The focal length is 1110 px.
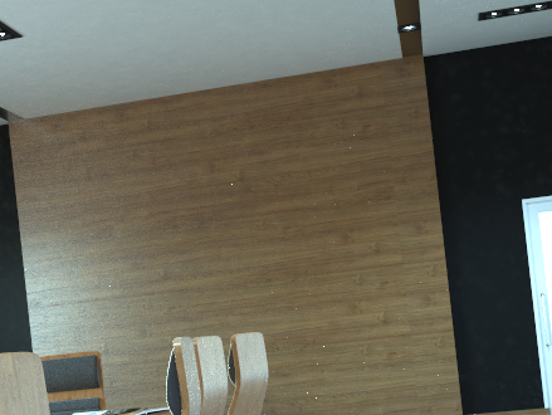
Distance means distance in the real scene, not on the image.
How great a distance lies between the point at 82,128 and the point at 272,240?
2388 mm

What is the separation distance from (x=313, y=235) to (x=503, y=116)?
2.19 m

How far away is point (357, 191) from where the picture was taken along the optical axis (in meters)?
11.5

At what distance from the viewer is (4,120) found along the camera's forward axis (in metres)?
12.0

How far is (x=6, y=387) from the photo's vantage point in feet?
6.33

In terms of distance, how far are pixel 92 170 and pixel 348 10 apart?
3.64 metres

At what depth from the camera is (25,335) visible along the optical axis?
11926mm

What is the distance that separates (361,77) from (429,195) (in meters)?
1.38

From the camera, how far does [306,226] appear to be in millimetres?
11502

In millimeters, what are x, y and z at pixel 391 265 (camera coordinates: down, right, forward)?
(594, 1154, 11340)

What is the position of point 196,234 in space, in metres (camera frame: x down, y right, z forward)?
(0.28, -0.83, 11.66)

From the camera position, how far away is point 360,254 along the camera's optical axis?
11397 millimetres

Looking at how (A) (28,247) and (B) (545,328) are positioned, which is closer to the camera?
(B) (545,328)

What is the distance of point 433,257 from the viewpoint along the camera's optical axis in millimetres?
11288

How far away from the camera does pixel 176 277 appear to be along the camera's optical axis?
11642mm

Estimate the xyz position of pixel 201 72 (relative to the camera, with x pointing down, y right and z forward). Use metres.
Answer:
(-1.30, -0.73, 11.02)

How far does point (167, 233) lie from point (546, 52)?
416 centimetres

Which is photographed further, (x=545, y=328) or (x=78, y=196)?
(x=78, y=196)

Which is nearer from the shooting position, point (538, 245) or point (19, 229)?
point (538, 245)

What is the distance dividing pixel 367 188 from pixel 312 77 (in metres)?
1.27

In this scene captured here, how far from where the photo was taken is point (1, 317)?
12.0m
